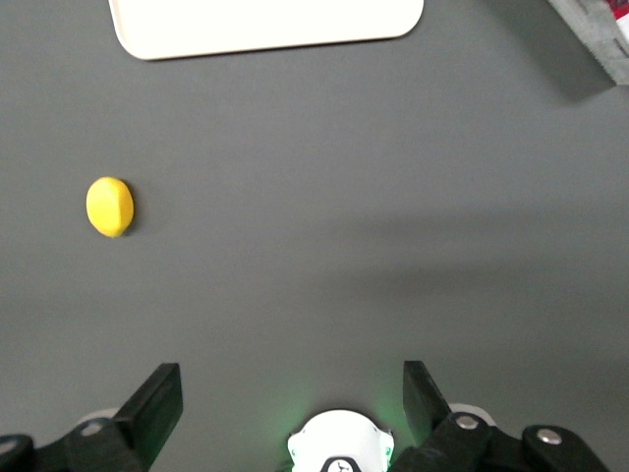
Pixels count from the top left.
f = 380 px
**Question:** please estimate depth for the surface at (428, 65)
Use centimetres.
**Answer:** 47.7 cm

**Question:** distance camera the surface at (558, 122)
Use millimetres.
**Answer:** 490 mm

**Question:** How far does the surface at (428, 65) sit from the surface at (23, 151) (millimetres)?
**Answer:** 556 mm

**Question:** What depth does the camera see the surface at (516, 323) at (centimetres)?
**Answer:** 57.3 cm

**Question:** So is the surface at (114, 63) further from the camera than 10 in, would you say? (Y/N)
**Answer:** Y

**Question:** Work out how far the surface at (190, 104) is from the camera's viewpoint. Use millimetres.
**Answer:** 499 mm

